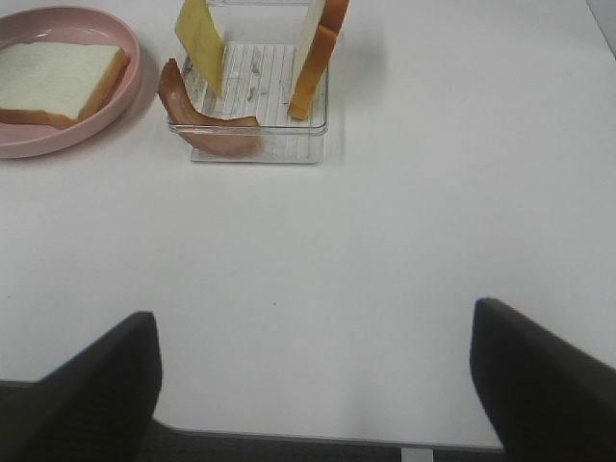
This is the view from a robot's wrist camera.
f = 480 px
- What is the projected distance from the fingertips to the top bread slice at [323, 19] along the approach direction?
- ~11.9 inches.
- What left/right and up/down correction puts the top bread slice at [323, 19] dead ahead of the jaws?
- 0.7 inches right, then 3.1 inches up.
